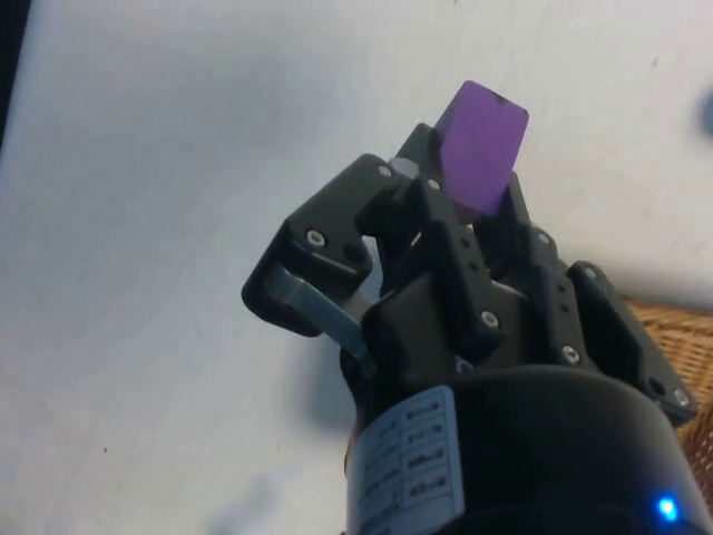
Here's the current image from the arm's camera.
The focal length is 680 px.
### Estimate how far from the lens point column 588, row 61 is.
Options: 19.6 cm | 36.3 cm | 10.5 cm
36.3 cm

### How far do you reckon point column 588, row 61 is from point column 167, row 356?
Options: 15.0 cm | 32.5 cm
32.5 cm

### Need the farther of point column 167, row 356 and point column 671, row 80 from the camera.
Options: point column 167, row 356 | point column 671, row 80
point column 167, row 356

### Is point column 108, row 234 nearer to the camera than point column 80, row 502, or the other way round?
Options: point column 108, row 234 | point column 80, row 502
point column 108, row 234

